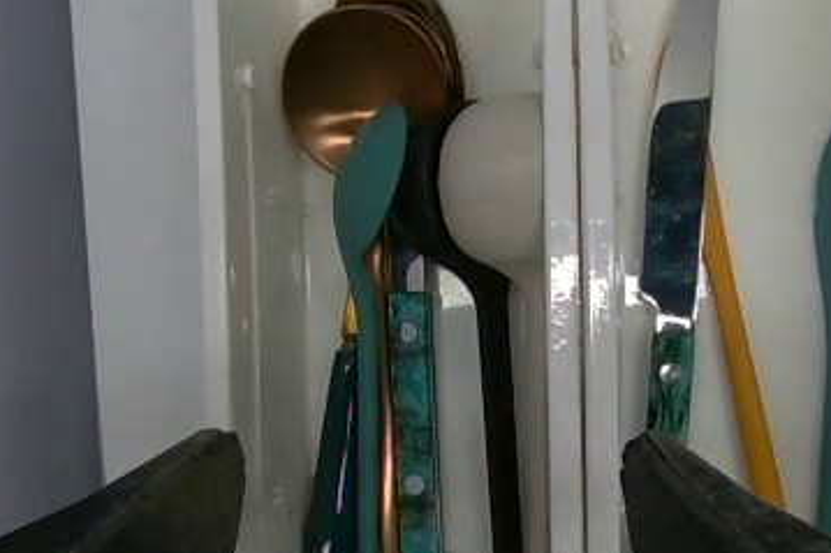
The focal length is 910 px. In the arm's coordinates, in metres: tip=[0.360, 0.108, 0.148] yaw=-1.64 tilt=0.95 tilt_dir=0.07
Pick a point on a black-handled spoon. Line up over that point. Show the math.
Black-handled spoon: pixel (498, 445)
Where the gripper would land: (521, 414)
Offset right in the picture: about -0.006 m
Offset up in the picture: about -0.009 m
Picture right, in the arm's axes = (cos(yaw), sin(yaw)) = (cos(-1.64), sin(-1.64)) = (-0.069, -0.998)
Picture up, in the arm's axes = (-sin(yaw), cos(yaw)) = (0.998, -0.069)
Move = offset right * picture right + offset up * picture up = -0.006 * (-0.069, -0.998) + (-0.009) * (0.998, -0.069) = (-0.009, 0.007) m
Target = tip + move = (0.360, 0.108) + (-0.009, 0.007) = (0.351, 0.115) m
Length of the move = sqrt((-0.009)^2 + 0.007^2) = 0.011 m
Lined up to begin with (within 0.02 m)? 0.011 < 0.02, so yes
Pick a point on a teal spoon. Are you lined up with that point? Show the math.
Teal spoon: pixel (373, 200)
Where the gripper would land: (521, 414)
Offset right in the picture: about -0.035 m
Offset up in the picture: about 0.059 m
Picture right, in the arm's axes = (cos(yaw), sin(yaw)) = (cos(-1.64), sin(-1.64)) = (-0.069, -0.998)
Picture up, in the arm's axes = (-sin(yaw), cos(yaw)) = (0.998, -0.069)
Move = offset right * picture right + offset up * picture up = -0.035 * (-0.069, -0.998) + 0.059 * (0.998, -0.069) = (0.061, 0.031) m
Target = tip + move = (0.360, 0.108) + (0.061, 0.031) = (0.421, 0.139) m
Length of the move = sqrt(0.061^2 + 0.031^2) = 0.068 m
Lined up (within 0.02 m)? 0.068 >= 0.02, so no
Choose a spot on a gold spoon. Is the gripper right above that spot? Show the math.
Gold spoon: pixel (362, 89)
Where the gripper would land: (521, 414)
Offset right in the picture: about -0.042 m
Offset up in the picture: about 0.093 m
Picture right, in the arm's axes = (cos(yaw), sin(yaw)) = (cos(-1.64), sin(-1.64)) = (-0.069, -0.998)
Picture up, in the arm's axes = (-sin(yaw), cos(yaw)) = (0.998, -0.069)
Move = offset right * picture right + offset up * picture up = -0.042 * (-0.069, -0.998) + 0.093 * (0.998, -0.069) = (0.096, 0.035) m
Target = tip + move = (0.360, 0.108) + (0.096, 0.035) = (0.456, 0.143) m
Length of the move = sqrt(0.096^2 + 0.035^2) = 0.102 m
Lined up (within 0.02 m)? 0.102 >= 0.02, so no
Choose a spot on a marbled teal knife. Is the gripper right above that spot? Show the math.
Marbled teal knife: pixel (674, 223)
Where the gripper would land: (521, 414)
Offset right in the picture: about 0.045 m
Offset up in the picture: about 0.055 m
Picture right, in the arm's axes = (cos(yaw), sin(yaw)) = (cos(-1.64), sin(-1.64)) = (-0.069, -0.998)
Picture up, in the arm's axes = (-sin(yaw), cos(yaw)) = (0.998, -0.069)
Move = offset right * picture right + offset up * picture up = 0.045 * (-0.069, -0.998) + 0.055 * (0.998, -0.069) = (0.052, -0.049) m
Target = tip + move = (0.360, 0.108) + (0.052, -0.049) = (0.412, 0.059) m
Length of the move = sqrt(0.052^2 + (-0.049)^2) = 0.071 m
Lined up (within 0.02 m)? 0.071 >= 0.02, so no
